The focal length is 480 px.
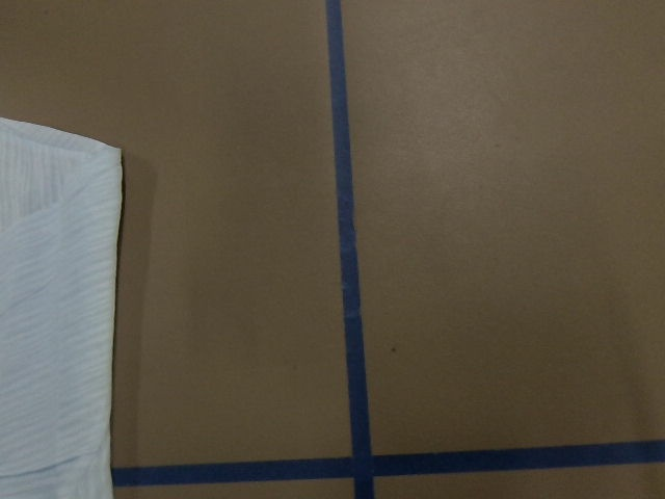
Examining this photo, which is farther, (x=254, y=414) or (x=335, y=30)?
(x=335, y=30)

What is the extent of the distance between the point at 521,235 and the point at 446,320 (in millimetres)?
62

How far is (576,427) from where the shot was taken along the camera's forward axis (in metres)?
0.236

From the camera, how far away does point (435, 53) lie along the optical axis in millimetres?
298

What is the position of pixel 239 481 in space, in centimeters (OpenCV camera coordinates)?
(-5.0, 12.4, 25.4)

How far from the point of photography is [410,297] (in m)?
0.264

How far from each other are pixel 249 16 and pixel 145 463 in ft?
0.942

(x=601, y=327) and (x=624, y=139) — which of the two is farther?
(x=624, y=139)

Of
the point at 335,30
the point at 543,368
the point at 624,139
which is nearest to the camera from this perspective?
the point at 543,368

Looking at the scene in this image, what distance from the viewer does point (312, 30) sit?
12.46 inches

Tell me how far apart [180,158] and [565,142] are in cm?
23.3

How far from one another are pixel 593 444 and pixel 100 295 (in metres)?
0.276

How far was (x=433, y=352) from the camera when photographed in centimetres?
25.5

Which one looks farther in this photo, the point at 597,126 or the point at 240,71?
the point at 240,71

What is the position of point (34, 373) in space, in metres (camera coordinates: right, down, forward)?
(-0.176, 0.074, 0.282)

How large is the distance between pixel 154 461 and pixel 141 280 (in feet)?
0.337

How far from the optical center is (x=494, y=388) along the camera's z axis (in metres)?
0.246

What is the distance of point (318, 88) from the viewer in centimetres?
30.5

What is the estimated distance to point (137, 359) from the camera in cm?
27.8

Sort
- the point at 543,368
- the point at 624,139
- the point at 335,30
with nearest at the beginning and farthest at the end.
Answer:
the point at 543,368, the point at 624,139, the point at 335,30

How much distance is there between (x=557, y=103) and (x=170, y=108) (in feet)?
0.792

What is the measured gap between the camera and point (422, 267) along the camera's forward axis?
10.52 inches

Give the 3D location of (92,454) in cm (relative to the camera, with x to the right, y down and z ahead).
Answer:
(-12.9, 11.1, 25.7)
